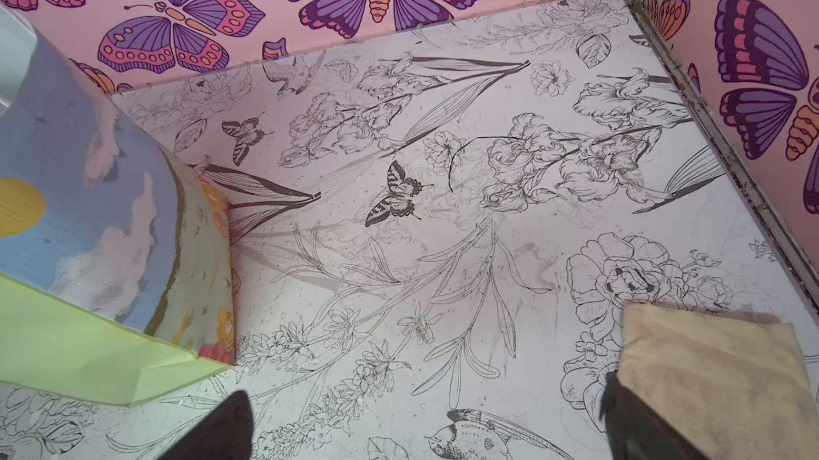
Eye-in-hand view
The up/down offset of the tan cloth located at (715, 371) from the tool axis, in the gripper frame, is 5.8 inches down.
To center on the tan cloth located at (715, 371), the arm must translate right.
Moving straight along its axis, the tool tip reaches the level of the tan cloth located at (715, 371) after 5.5 inches.
